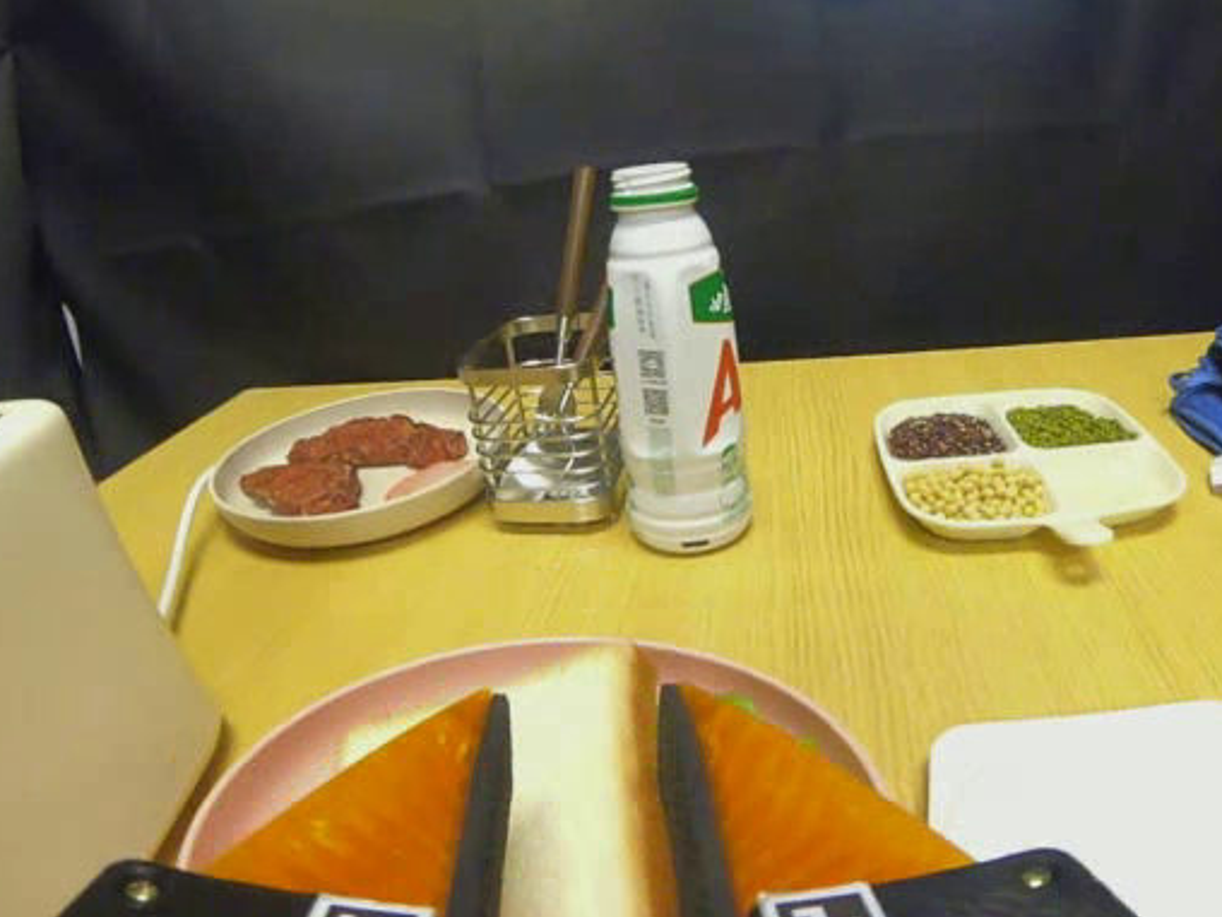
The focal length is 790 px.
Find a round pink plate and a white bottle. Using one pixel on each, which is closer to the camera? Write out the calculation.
Round pink plate: at (297, 768), depth ≈ 22.9 cm
White bottle: at (677, 359), depth ≈ 36.2 cm
Compare the depths: 22.9 < 36.2
Closer to the camera: round pink plate
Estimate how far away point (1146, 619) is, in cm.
26.6
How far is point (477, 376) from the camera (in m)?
0.43
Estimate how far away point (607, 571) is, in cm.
39.7
